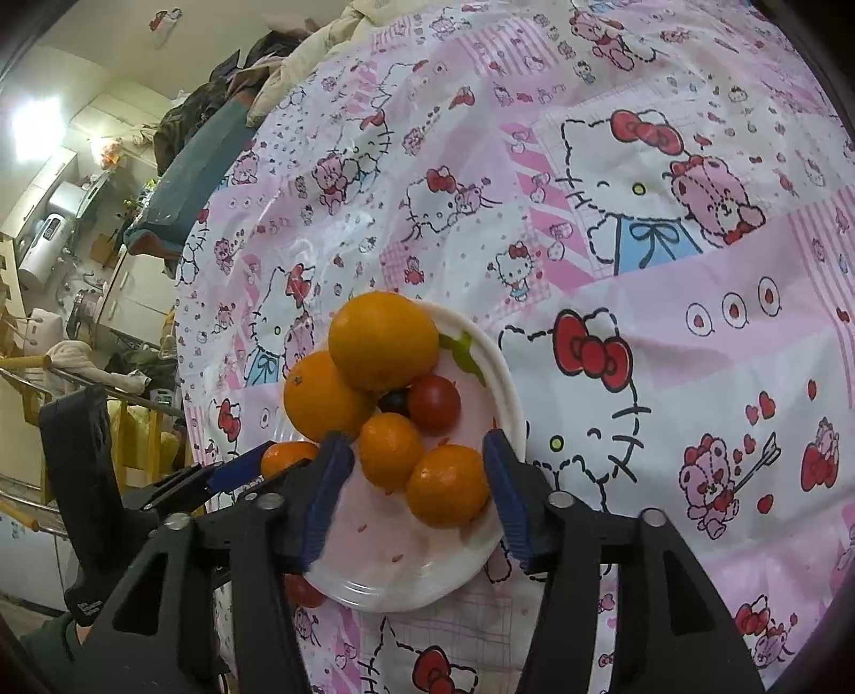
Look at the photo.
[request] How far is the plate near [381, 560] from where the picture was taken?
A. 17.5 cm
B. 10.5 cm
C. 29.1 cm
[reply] A. 17.5 cm
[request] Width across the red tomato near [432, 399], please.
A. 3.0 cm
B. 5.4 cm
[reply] A. 3.0 cm
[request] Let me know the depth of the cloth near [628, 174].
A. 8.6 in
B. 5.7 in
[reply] B. 5.7 in
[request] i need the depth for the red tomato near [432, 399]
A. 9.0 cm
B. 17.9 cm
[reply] B. 17.9 cm
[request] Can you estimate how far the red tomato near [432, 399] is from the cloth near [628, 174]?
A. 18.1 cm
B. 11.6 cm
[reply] A. 18.1 cm
